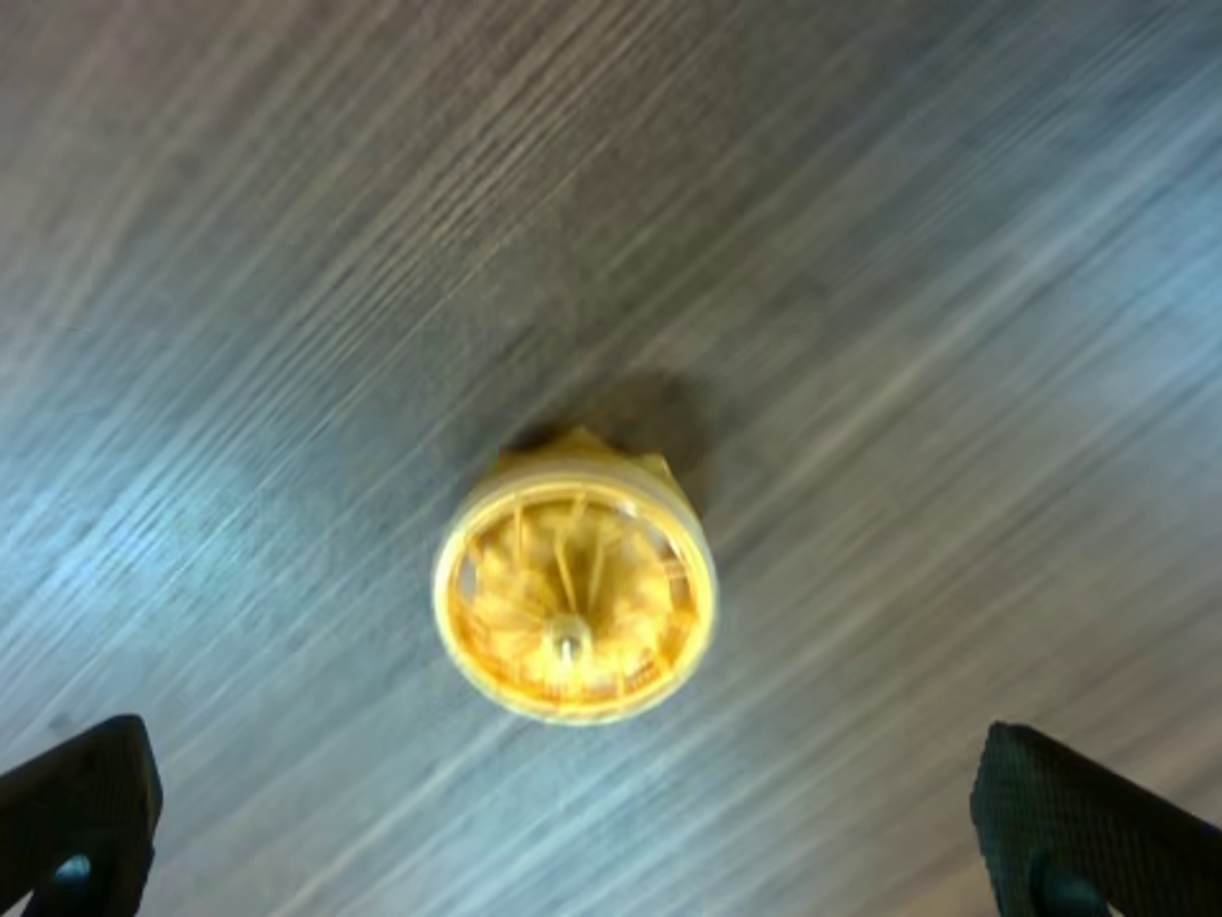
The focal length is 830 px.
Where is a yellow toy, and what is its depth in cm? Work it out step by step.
Location: (571, 571)
Edge pixels: (528, 452), (618, 720)
Apparent span = √((618 − 528)² + (720 − 452)²) = 283 px
True span ≈ 5.3 cm
Depth = focal length × true span ÷ apparent span = 830 × 5.3 ÷ 283 = 15.5 cm
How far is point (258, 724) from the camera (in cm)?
19.2
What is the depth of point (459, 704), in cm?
18.7
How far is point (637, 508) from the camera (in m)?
0.141
